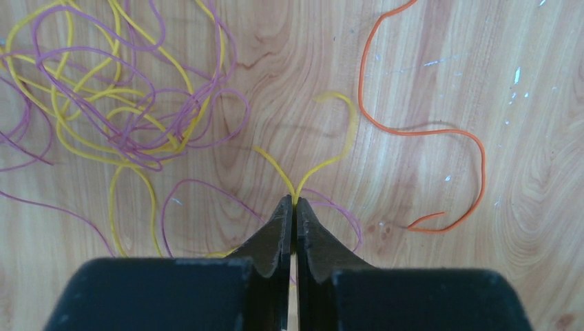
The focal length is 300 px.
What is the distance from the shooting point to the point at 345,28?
0.530ft

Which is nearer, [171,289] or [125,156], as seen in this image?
[171,289]

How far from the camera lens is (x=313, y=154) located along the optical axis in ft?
0.601

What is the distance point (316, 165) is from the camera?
0.186 m

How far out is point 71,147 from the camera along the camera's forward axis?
17.9 centimetres

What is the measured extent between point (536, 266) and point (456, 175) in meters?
0.100

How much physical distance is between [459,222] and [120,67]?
23.1 centimetres

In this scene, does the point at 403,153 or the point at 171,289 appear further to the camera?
the point at 403,153

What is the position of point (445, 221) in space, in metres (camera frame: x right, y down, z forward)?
(0.100, 0.035, 0.200)

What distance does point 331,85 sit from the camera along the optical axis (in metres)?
0.171

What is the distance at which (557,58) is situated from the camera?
0.552 ft

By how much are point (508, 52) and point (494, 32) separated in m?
0.014

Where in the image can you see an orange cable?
(440, 131)

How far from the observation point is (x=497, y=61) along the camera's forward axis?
0.168 m

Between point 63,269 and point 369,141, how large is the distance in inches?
8.90

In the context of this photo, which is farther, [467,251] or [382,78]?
[467,251]

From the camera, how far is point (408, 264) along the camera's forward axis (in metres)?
0.209

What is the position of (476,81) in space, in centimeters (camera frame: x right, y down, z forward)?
(10.4, -5.1, 17.1)
